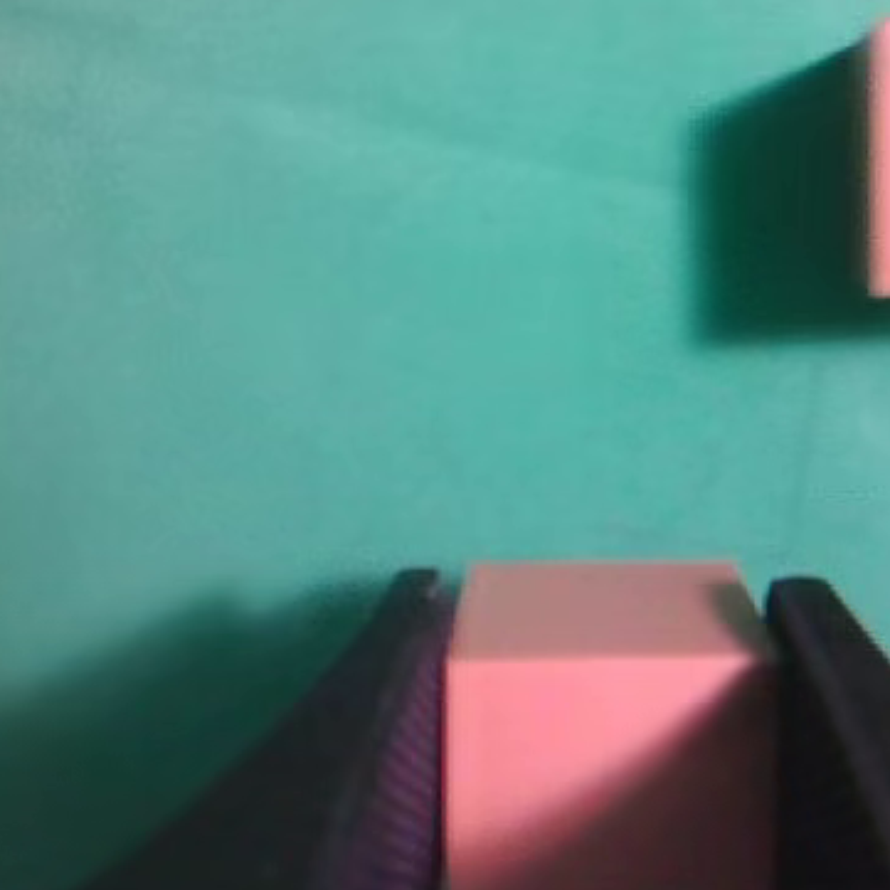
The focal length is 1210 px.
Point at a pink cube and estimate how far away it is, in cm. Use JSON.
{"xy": [612, 681], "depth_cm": 10.5}
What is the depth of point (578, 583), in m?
0.13
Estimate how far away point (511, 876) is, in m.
0.11
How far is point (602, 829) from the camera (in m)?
0.11
